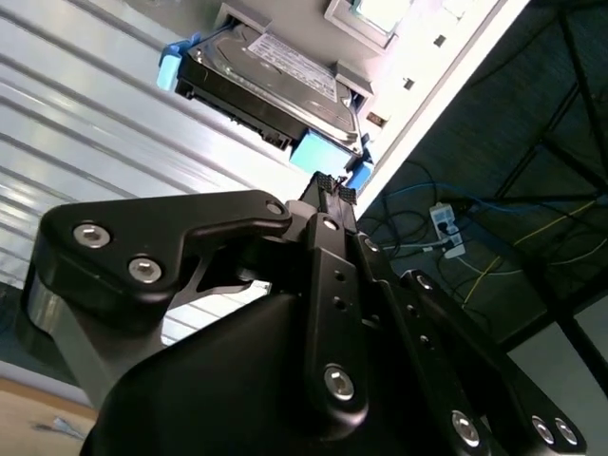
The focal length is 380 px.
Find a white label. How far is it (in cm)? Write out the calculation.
Position in the image: (283, 57)
Endpoints: (256, 40), (337, 90)
Size in the image = √((337 - 256)² + (90 - 40)²) = 95 px
Real size ≈ 6.2 cm
Depth = focal length × real size / size in the image = 380 × 6.2 / 95 = 24.8 cm
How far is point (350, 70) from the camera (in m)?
0.306
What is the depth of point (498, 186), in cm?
123.3
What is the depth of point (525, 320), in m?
1.563
